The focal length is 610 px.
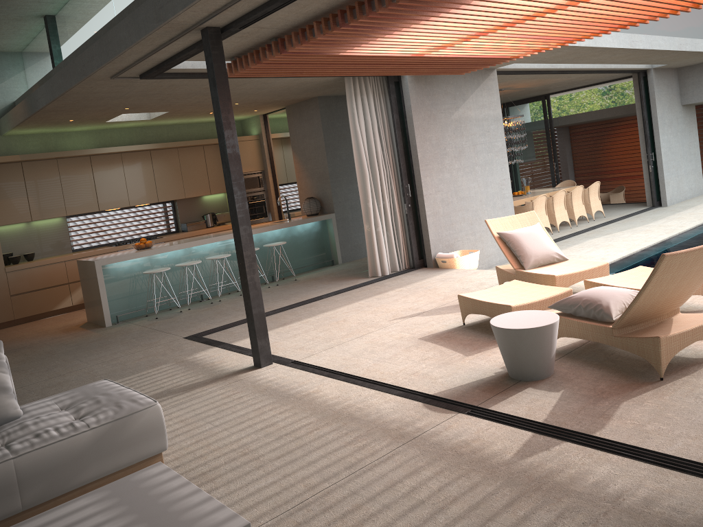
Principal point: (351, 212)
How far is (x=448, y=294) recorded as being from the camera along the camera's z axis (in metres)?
7.18

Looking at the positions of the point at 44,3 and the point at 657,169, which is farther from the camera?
the point at 657,169

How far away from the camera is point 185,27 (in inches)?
197

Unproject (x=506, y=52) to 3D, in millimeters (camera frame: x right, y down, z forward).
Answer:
(1945, -2004, 7589)

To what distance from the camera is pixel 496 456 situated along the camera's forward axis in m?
3.16

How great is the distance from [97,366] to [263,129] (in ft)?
22.2

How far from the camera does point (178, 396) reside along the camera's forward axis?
4.84 m

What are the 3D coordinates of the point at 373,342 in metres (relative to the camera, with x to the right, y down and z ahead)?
(0.21, 1.21, 5.62)

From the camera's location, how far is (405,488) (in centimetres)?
297

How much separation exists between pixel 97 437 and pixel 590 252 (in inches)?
341

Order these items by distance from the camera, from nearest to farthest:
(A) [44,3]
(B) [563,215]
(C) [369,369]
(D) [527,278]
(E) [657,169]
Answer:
(C) [369,369], (D) [527,278], (A) [44,3], (B) [563,215], (E) [657,169]

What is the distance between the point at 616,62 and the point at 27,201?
36.1 feet

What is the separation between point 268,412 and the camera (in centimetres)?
423

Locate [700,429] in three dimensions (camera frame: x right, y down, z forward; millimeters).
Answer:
(1827, 1134, 3174)

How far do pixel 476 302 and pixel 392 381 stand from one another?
1.36 meters

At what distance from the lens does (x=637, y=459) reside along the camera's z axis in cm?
295

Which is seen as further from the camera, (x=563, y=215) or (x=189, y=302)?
(x=563, y=215)

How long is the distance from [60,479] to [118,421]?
0.39 m

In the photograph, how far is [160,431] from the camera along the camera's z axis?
3558 mm

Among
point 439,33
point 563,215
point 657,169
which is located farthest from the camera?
point 657,169

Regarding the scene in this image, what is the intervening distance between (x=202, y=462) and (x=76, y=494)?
68 cm

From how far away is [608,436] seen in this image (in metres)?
3.24

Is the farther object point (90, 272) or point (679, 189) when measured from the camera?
point (679, 189)
